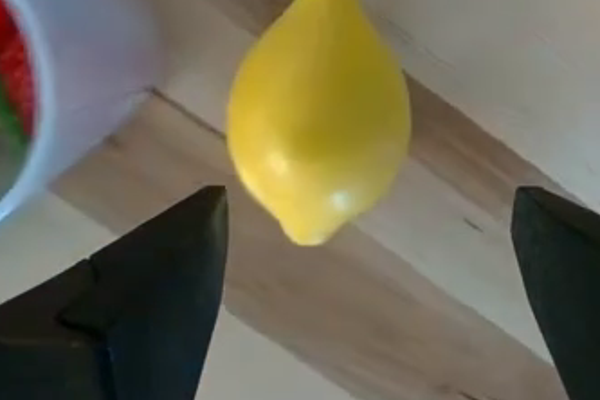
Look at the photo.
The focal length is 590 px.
how wide the yellow toy lemon near (x=319, y=101) is? Round it. Answer in a sentence. -> That'd be about 4 centimeters.
